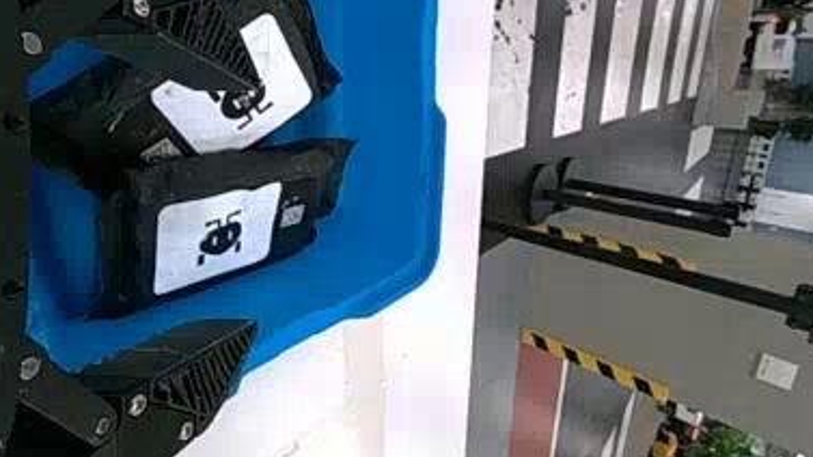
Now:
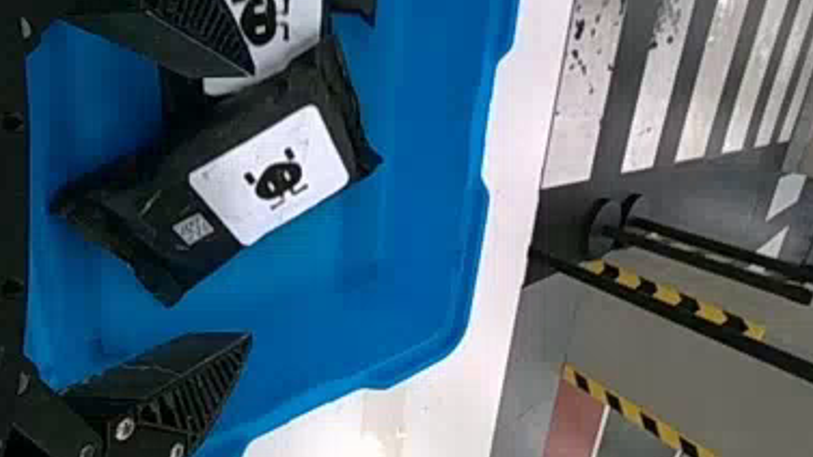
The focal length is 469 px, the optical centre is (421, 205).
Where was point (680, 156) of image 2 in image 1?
[604, 117]
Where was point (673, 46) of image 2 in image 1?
[587, 12]
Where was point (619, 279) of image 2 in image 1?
[564, 236]
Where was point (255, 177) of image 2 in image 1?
[217, 101]
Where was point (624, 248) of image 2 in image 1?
[564, 210]
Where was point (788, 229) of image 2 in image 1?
[703, 178]
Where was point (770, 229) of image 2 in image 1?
[689, 179]
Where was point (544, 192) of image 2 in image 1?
[487, 162]
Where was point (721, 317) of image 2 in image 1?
[657, 259]
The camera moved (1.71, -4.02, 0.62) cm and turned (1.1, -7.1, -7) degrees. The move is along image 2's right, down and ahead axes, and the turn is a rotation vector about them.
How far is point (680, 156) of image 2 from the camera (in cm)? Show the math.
Same point in image 1: (604, 117)
Lens distortion: small
Corrected for the turn = (604, 117) rotated by (-1.1, 7.1, 7) degrees = (684, 149)
Parallax in y = 149 - 156 = -7 px, too small to triangulate
Estimated depth ≈ 294.2 cm
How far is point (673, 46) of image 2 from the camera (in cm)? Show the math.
Same point in image 1: (587, 12)
Lens distortion: small
Corrected for the turn = (587, 12) rotated by (-1.1, 7.1, 7) degrees = (678, 38)
Parallax in y = 38 - 46 = -8 px, too small to triangulate
Estimated depth ≈ 239.4 cm
